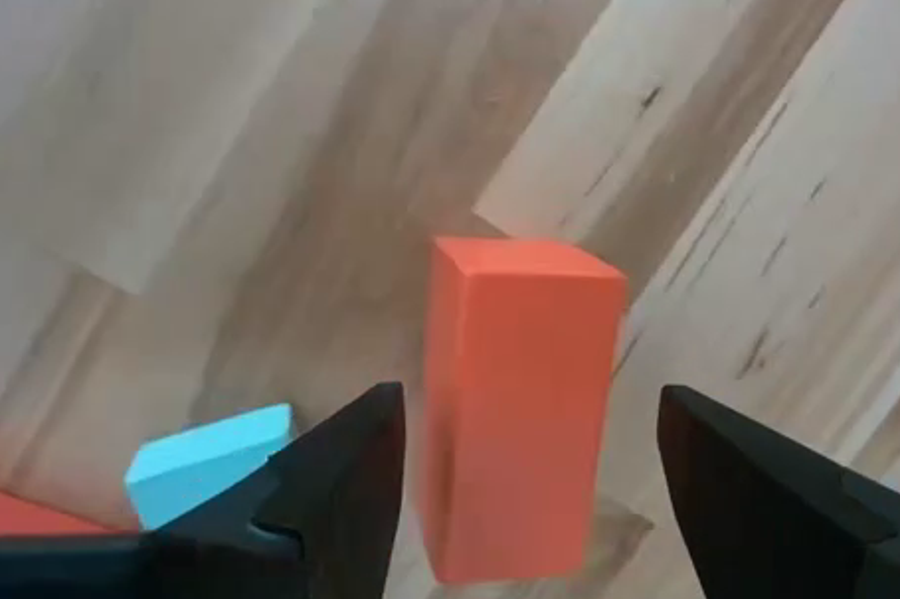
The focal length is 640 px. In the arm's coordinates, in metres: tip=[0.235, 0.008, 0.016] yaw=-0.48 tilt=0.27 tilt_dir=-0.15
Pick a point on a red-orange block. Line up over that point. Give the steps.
Red-orange block: at (517, 410)
Where the gripper would land: (550, 418)
Offset right in the picture ~ -0.007 m
Offset up in the picture ~ 0.005 m
Picture right, in the arm's axes = (cos(yaw), sin(yaw)) = (cos(-0.48), sin(-0.48)) = (0.887, -0.462)
Picture up, in the arm's axes = (-sin(yaw), cos(yaw)) = (0.462, 0.887)
Move = offset right * picture right + offset up * picture up = -0.007 * (0.887, -0.462) + 0.005 * (0.462, 0.887) = (-0.004, 0.008) m
New position = tip + move = (0.235, 0.008) + (-0.004, 0.008) = (0.231, 0.016) m
Distance to move = sqrt((-0.004)**2 + 0.008**2) = 0.009 m
Already lined up (within 0.02 m)? 0.009 < 0.02, so yes
